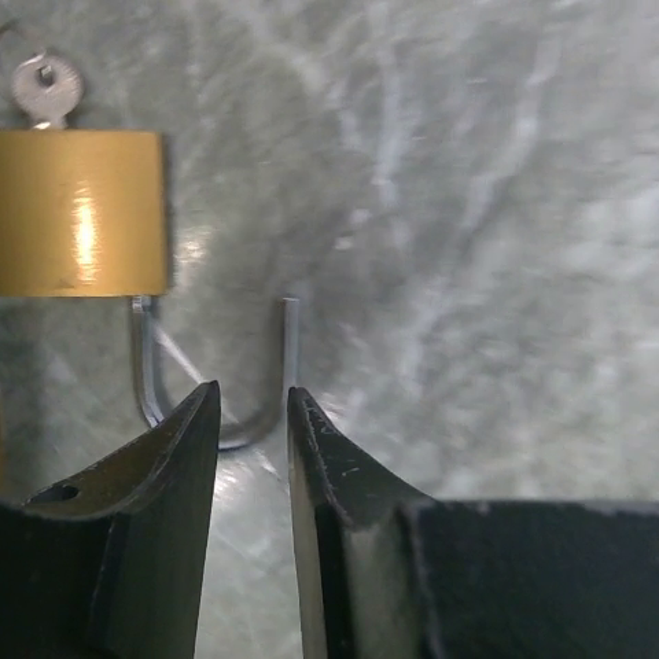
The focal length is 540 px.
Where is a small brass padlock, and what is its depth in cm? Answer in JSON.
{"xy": [55, 209], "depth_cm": 16.4}
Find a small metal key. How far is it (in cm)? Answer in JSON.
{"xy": [47, 83], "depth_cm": 16.4}
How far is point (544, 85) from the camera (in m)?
0.172
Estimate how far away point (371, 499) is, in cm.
7.3
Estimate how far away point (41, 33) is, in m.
0.167
